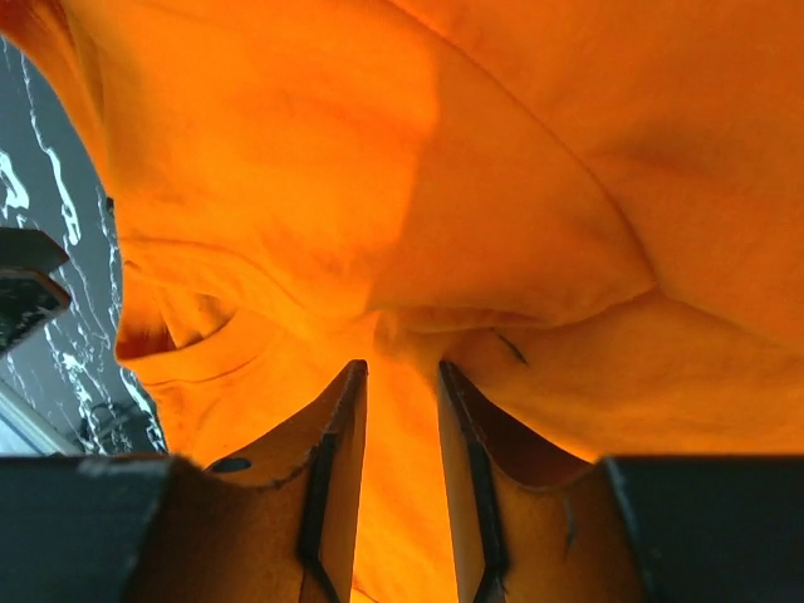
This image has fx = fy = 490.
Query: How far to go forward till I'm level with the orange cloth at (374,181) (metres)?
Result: 0.025 meters.
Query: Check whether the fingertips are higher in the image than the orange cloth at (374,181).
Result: No.
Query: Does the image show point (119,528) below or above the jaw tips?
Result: Below.
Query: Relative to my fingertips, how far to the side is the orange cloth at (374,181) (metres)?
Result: Left 0.006 meters.
